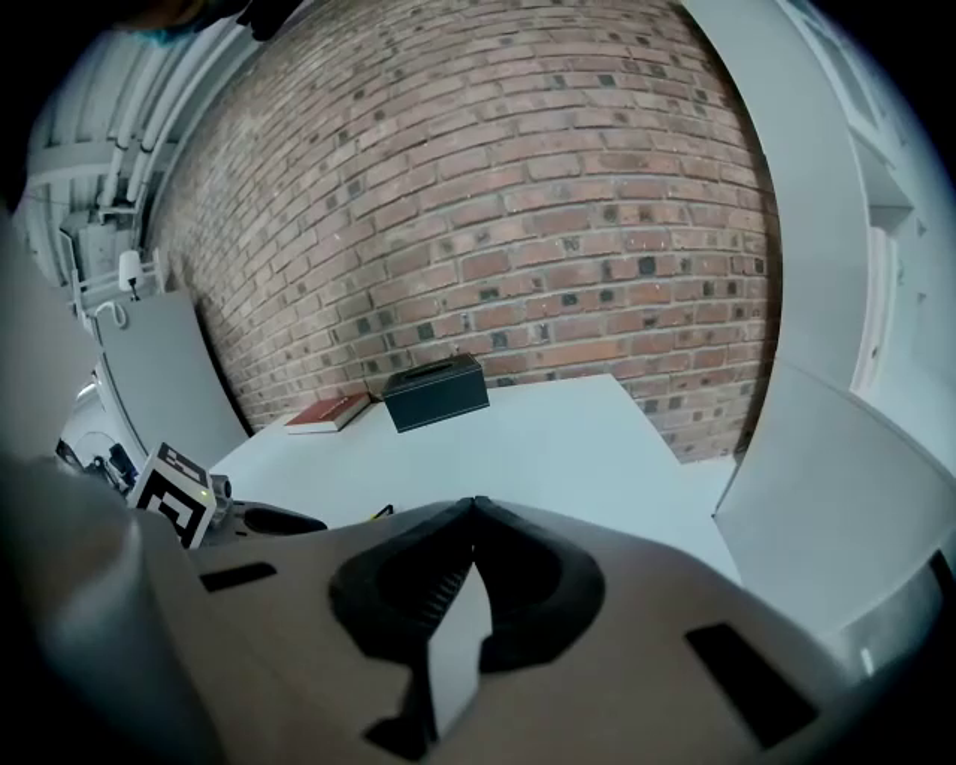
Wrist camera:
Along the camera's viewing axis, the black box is 0.430 metres out.
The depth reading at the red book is 0.546 metres.
